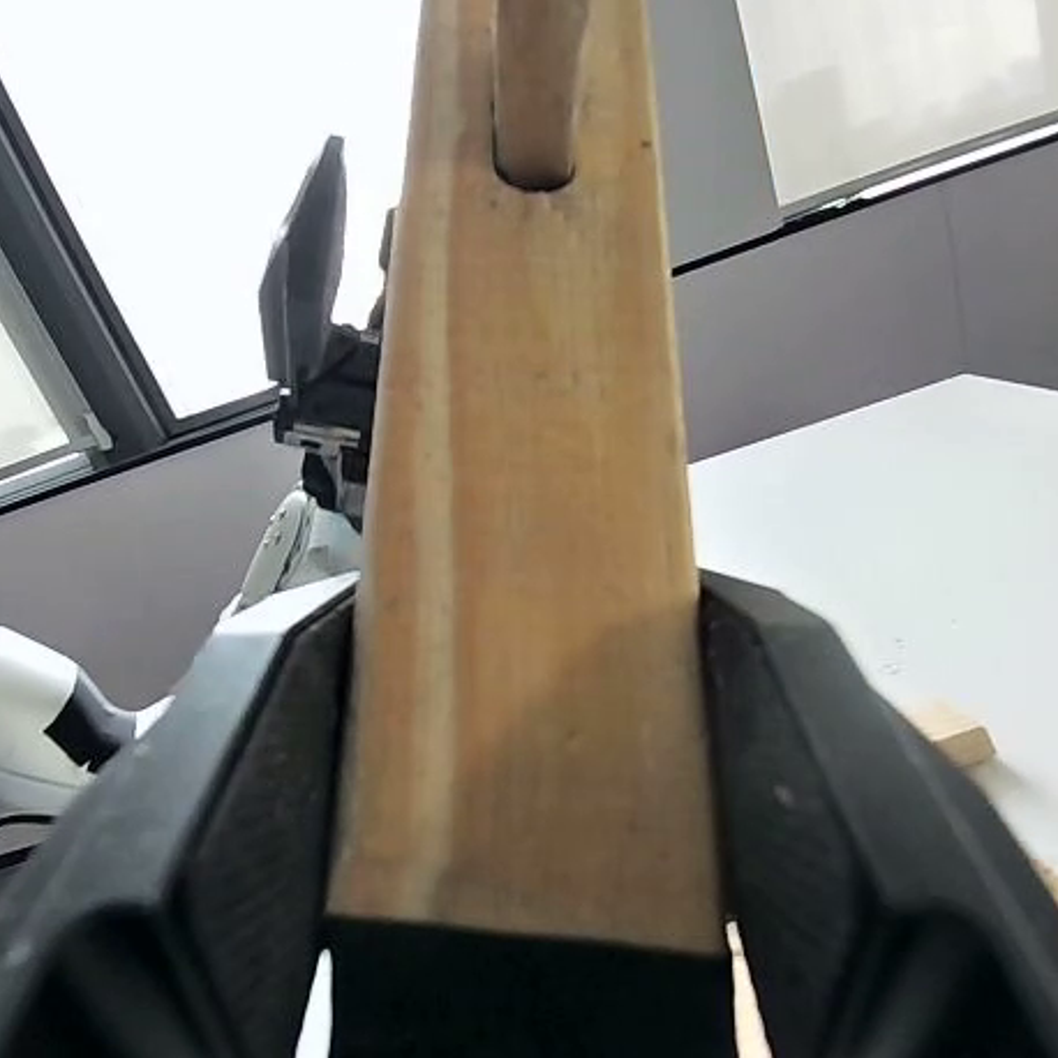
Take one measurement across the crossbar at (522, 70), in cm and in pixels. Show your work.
Physical size ≈ 1.1 cm
Endpoints: (492, 69), (577, 73)
Size in pixels = √((577 - 492)² + (73 - 69)²) = 85 px
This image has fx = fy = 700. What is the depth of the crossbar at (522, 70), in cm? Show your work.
Distance = focal length × physical size / size in pixels = 700 × 1.1 / 85 = 9.1 cm
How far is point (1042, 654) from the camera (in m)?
0.40
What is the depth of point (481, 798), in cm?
7.7
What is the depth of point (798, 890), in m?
0.06
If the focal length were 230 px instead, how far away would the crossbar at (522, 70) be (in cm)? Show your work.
Distance = focal length × physical size / size in pixels = 230 × 1.1 / 85 = 3.0 cm
